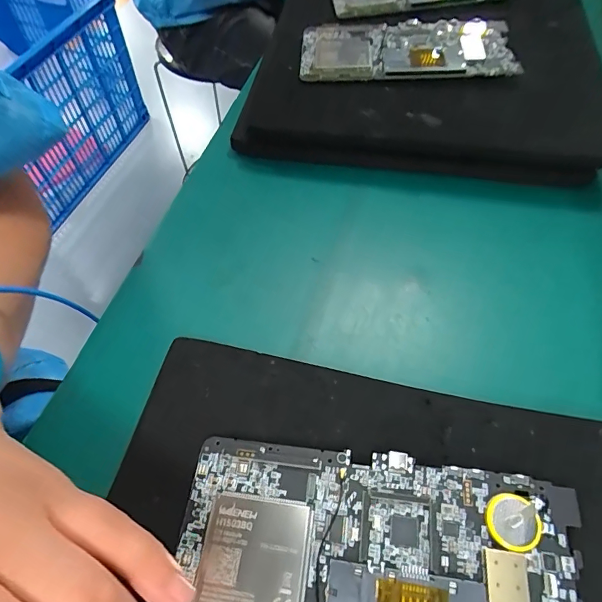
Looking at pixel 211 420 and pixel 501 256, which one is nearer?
pixel 211 420

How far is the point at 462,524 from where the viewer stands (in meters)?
0.170

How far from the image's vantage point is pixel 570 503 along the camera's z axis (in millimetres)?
172

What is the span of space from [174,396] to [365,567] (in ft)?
0.368

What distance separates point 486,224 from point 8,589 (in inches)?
11.93

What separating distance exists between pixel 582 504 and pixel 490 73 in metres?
0.261

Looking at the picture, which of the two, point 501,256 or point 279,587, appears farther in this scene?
point 501,256

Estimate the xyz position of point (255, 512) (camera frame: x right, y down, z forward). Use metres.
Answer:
(-0.018, 0.087, 0.175)

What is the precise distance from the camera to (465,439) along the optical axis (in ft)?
0.638

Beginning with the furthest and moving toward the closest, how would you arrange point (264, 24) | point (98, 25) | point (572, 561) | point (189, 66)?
point (98, 25), point (189, 66), point (264, 24), point (572, 561)

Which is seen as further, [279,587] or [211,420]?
[211,420]

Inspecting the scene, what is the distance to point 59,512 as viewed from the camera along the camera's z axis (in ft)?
0.457

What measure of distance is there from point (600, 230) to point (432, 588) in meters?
0.248

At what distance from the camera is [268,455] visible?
0.188 m

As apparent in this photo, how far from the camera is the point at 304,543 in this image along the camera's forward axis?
0.169m

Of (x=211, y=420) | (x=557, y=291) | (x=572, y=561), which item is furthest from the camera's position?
(x=557, y=291)

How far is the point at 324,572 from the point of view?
6.52 inches

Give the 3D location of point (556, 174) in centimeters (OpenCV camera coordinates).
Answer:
(16.6, -8.2, 27.8)

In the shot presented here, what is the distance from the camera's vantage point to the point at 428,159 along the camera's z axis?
0.926ft

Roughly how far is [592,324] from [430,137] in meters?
0.193

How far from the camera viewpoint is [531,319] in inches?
13.41

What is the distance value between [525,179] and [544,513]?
208 millimetres

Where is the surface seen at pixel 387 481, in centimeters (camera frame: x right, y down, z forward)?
(3.7, 7.6, 18.0)
